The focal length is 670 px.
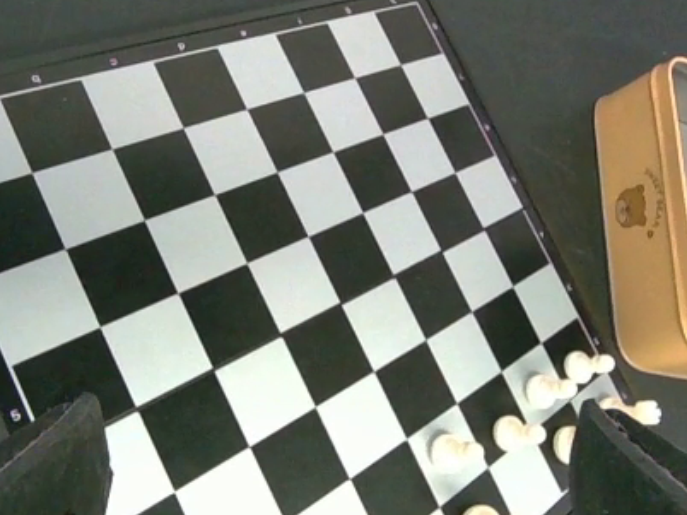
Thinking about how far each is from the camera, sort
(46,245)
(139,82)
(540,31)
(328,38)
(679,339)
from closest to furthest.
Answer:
1. (46,245)
2. (139,82)
3. (328,38)
4. (679,339)
5. (540,31)

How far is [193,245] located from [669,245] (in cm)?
25.7

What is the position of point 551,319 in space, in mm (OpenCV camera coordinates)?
(107, 31, 348)

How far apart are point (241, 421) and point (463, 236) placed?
0.470 feet

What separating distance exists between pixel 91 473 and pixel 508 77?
1.205 feet

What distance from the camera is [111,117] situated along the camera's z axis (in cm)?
26.5

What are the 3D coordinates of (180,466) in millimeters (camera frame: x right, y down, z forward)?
(-59, 75, 246)

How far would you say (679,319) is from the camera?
1.159 feet

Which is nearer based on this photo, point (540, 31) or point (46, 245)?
point (46, 245)

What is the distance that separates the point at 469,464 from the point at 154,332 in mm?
150

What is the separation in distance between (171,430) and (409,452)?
102 mm

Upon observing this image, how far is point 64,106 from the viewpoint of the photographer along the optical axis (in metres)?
0.257

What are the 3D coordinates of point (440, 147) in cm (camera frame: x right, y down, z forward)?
(4.9, -5.6, 34.2)

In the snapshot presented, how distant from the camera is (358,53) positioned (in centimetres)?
33.3

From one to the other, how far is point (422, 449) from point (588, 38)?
1.027 ft

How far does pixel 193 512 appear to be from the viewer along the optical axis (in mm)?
244

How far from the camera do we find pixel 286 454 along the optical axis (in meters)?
0.265

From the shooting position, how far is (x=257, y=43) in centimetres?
30.6

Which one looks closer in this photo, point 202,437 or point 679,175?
point 202,437

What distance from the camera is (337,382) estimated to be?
283 millimetres

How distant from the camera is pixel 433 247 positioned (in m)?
0.324

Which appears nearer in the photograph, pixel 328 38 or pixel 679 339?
pixel 328 38

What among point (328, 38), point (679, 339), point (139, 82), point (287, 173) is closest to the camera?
point (139, 82)
